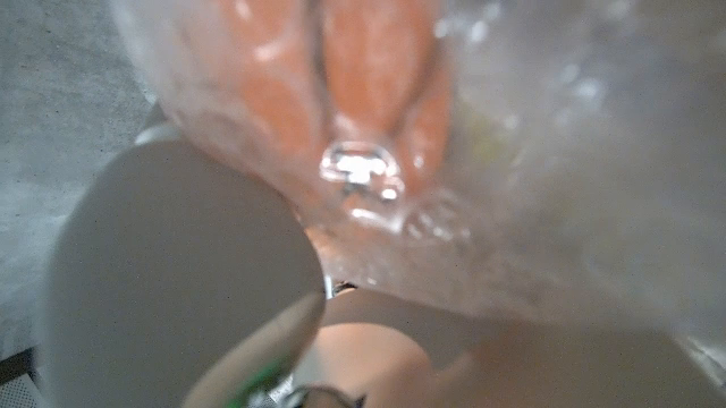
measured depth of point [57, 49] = 23.0 in
